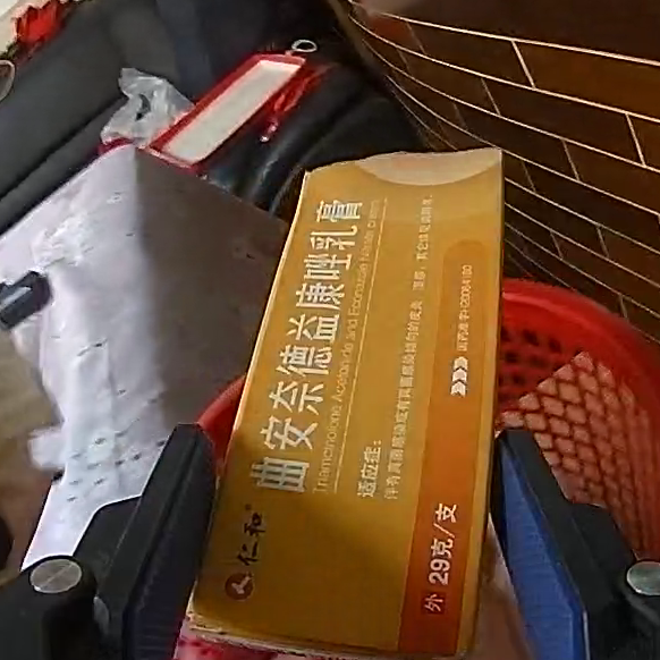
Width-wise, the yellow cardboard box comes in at 1.7 inches.
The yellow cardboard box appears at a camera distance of 4.2 inches.
